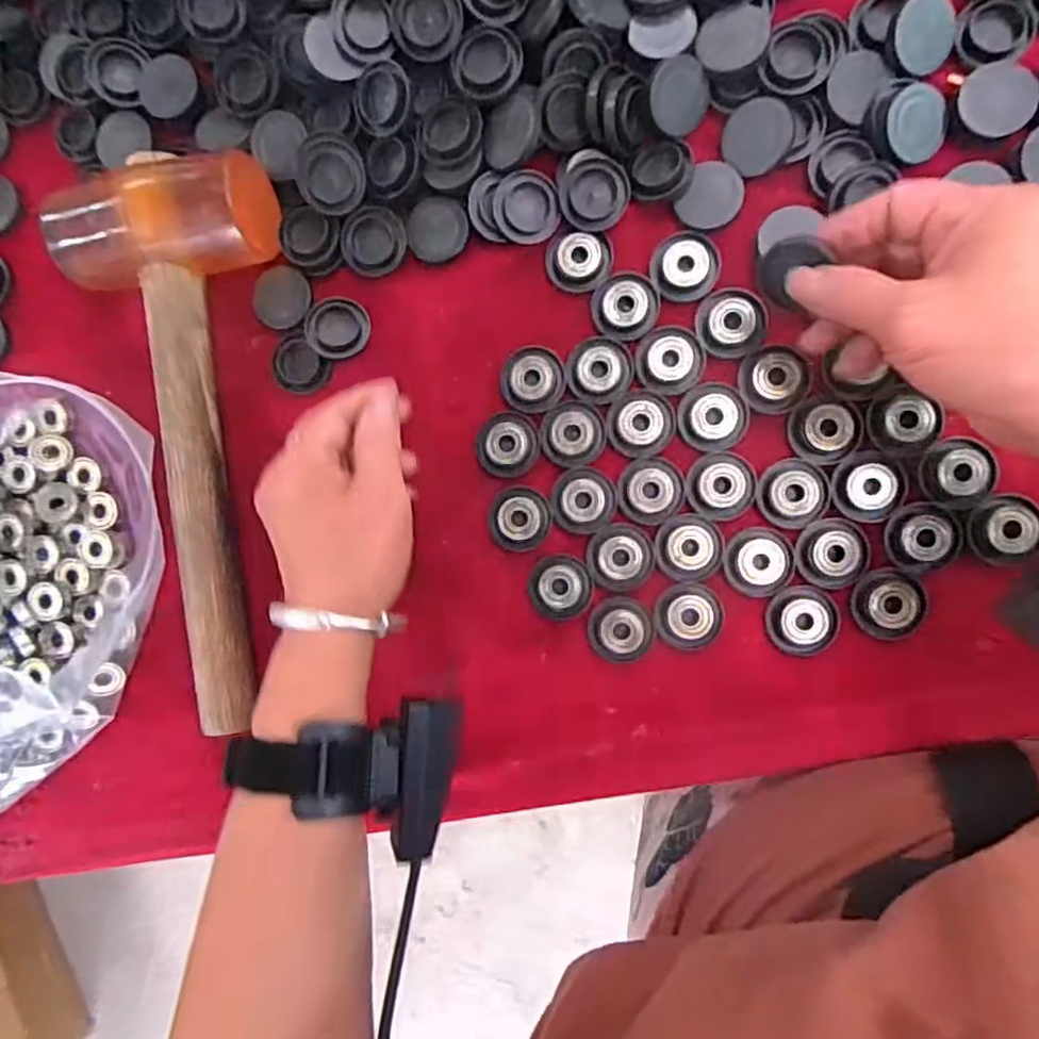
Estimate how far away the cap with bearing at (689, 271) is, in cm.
34.3
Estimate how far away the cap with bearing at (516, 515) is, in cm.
35.9
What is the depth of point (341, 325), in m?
0.367
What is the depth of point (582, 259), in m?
0.348
